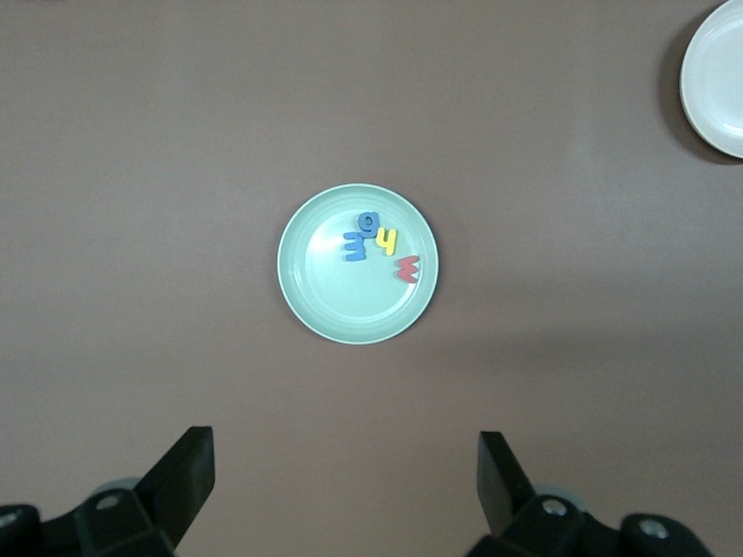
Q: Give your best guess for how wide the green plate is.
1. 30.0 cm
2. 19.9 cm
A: 2
